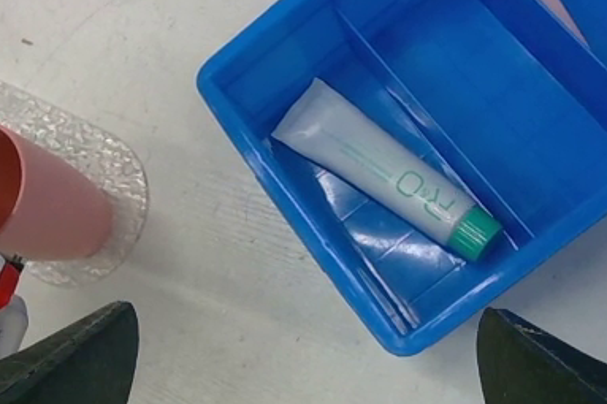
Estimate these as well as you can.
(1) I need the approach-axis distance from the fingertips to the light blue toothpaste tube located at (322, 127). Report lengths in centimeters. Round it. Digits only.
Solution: 23
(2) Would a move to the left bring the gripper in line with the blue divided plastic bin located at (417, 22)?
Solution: No.
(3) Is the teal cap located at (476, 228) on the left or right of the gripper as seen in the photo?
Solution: right
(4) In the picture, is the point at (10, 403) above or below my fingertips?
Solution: Below.
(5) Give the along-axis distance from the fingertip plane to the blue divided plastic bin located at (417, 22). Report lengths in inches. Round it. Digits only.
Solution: 11
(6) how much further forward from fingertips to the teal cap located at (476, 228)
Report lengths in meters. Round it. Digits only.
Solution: 0.15
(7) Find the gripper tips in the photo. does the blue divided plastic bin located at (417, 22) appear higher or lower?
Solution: Higher.
